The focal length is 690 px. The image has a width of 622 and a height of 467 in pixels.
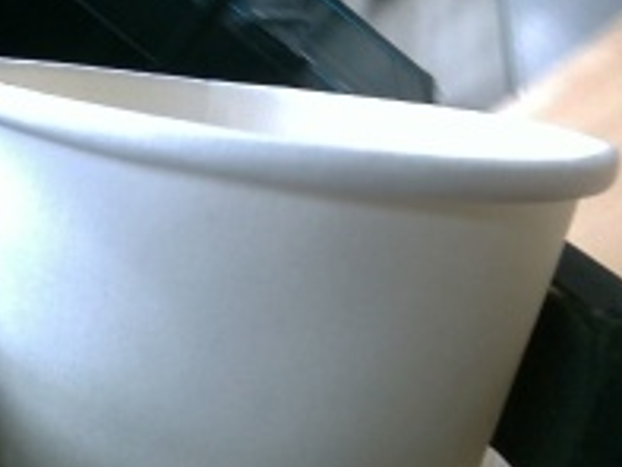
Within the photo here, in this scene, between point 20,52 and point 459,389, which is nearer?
point 459,389

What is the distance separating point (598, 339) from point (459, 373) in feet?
0.057

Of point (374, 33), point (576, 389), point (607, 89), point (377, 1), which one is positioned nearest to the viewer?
point (576, 389)

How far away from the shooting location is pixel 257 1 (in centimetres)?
162.6

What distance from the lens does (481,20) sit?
232.9cm

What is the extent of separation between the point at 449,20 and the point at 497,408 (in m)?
2.616

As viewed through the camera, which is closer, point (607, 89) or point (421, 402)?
point (421, 402)

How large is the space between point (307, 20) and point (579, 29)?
660mm

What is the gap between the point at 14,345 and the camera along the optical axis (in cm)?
6.5

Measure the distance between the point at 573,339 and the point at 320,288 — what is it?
0.036 meters

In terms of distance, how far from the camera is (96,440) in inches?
2.49

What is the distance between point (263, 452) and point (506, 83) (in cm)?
200.8

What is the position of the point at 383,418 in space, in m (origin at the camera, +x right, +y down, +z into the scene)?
(0.006, 0.017, 0.065)

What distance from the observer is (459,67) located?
7.342 ft

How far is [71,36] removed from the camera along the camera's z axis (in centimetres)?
129.5

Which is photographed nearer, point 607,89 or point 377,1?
point 607,89

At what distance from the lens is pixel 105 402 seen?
0.061 meters

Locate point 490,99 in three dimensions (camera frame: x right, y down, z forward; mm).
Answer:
(468, -363, 1971)

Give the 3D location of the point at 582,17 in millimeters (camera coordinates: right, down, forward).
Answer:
(656, -540, 1856)

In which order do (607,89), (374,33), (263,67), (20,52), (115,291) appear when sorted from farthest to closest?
(374,33), (263,67), (20,52), (607,89), (115,291)

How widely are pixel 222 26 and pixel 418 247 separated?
4.797ft

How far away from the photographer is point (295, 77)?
1.527 metres

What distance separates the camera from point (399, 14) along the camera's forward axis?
3021 millimetres
